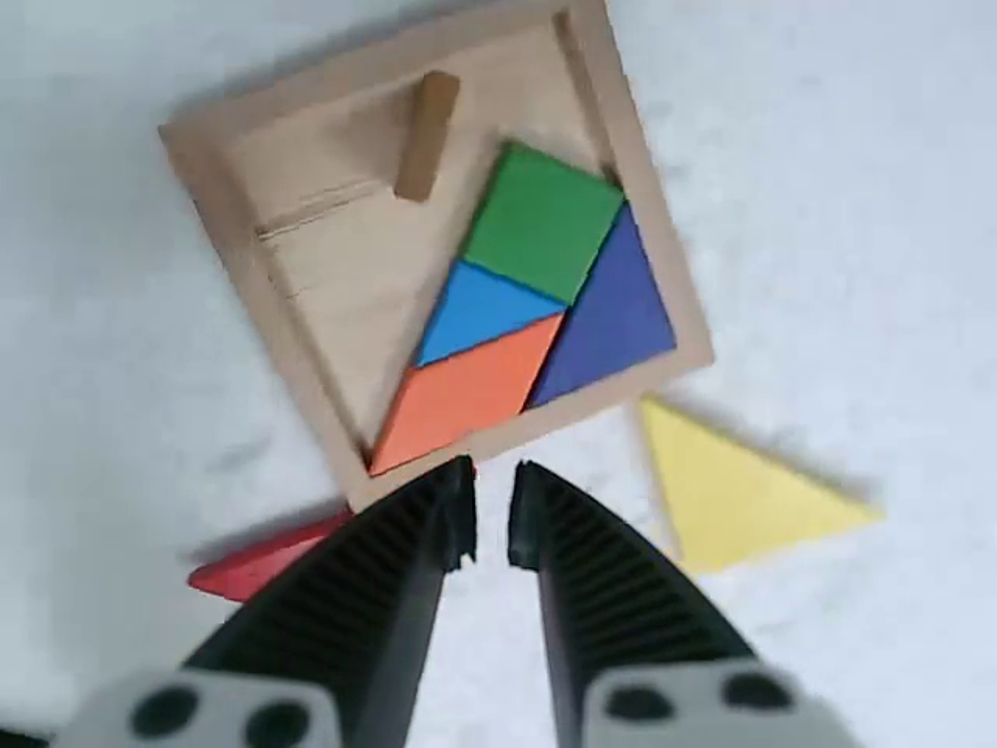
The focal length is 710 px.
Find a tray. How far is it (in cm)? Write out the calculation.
Position in the image: (335, 273)
Edges: (366, 31), (532, 438)
Apparent size = sqrt((532 - 366)^2 + (438 - 31)^2) = 440 px
Actual size ≈ 12.3 cm
Distance = focal length * actual size / apparent size = 710 * 12.3 / 440 = 19.8 cm
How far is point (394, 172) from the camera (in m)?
0.19
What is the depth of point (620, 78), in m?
0.20
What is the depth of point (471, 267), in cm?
19.9
